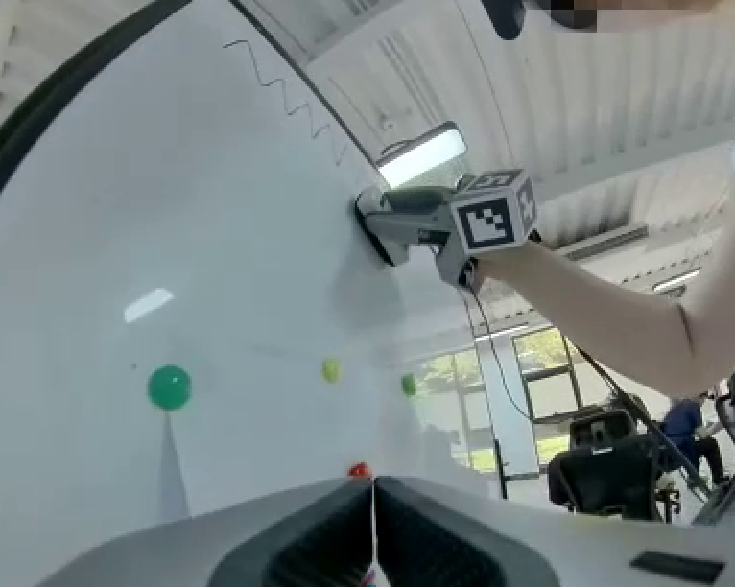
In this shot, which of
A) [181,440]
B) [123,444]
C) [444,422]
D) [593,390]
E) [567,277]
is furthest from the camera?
[593,390]

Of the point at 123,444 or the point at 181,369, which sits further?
the point at 181,369

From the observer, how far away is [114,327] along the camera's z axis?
0.112 meters

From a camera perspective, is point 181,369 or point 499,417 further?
point 499,417

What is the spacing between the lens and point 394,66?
1.454m

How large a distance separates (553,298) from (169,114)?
39.4 centimetres

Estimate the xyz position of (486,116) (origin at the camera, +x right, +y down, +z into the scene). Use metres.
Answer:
(0.797, -1.234, 1.760)

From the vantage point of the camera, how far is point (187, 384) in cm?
13.3

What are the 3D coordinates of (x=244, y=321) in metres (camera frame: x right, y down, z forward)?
(-0.083, 0.018, 0.186)

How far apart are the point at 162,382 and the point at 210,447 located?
0.043 metres

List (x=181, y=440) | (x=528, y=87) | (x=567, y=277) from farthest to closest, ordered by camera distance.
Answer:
(x=528, y=87)
(x=567, y=277)
(x=181, y=440)

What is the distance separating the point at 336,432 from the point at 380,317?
18.4cm

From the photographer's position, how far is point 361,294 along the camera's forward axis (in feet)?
1.173

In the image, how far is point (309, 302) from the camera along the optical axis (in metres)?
0.259

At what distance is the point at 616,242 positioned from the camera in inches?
106.36

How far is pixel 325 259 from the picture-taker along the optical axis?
306mm

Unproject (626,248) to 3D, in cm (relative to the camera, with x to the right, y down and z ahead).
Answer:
(296.6, -59.4, 265.4)

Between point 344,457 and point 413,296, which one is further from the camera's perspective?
point 413,296

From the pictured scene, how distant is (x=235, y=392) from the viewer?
6.27 inches

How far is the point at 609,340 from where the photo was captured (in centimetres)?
25.3

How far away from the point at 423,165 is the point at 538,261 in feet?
4.855

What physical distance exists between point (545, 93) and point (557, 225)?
169.8 centimetres

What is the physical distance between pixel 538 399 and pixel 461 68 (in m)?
5.543
